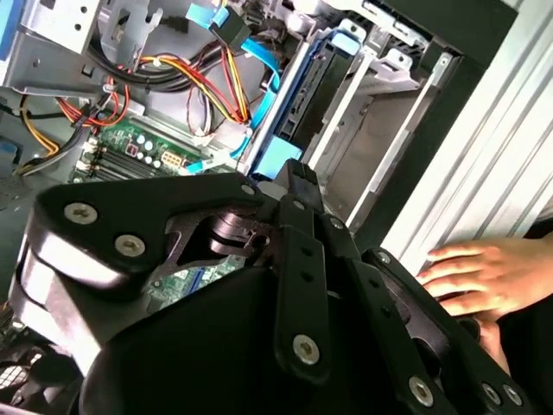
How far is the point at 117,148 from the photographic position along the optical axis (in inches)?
13.70

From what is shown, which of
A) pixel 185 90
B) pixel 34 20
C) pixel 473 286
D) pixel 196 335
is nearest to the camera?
pixel 196 335

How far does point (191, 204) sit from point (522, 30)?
17.82 inches

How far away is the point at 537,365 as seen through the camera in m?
0.54

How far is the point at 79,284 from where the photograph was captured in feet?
0.22

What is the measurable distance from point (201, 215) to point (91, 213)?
3.1 centimetres

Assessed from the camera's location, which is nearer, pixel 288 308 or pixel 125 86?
pixel 288 308

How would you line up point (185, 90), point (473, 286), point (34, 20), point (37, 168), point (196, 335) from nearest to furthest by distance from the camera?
point (196, 335)
point (34, 20)
point (185, 90)
point (37, 168)
point (473, 286)

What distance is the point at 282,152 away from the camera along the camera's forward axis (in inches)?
8.83

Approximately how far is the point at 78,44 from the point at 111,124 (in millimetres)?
159

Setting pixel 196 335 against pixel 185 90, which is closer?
pixel 196 335

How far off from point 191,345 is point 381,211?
0.18 meters

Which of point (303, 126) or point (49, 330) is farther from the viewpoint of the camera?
point (303, 126)

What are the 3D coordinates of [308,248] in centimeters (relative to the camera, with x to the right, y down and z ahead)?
(0.9, 1.2, 9.5)

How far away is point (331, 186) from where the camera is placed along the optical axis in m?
0.37

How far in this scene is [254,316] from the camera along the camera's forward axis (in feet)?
0.25

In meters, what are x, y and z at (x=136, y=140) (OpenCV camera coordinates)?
(-0.141, -0.067, 0.347)

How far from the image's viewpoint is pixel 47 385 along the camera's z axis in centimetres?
29.1

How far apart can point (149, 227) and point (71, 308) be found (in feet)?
0.07

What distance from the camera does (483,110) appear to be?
1.293 ft

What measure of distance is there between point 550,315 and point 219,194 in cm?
67.8

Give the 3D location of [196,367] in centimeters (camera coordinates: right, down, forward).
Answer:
(-1.4, 2.8, 6.0)

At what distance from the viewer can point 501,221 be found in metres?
0.43
